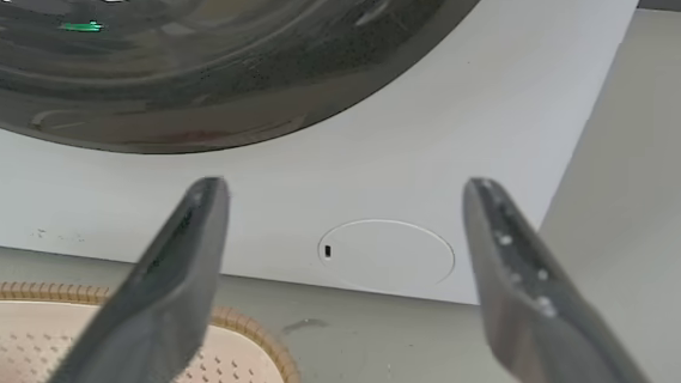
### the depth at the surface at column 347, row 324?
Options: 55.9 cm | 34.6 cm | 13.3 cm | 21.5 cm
55.9 cm

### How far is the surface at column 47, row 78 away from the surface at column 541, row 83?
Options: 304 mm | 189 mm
304 mm

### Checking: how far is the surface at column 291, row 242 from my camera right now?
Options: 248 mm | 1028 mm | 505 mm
505 mm

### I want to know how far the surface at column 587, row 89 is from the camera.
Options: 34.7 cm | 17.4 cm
34.7 cm

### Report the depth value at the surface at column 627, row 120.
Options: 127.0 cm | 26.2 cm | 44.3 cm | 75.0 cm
75.0 cm

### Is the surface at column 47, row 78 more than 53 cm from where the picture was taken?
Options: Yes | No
No

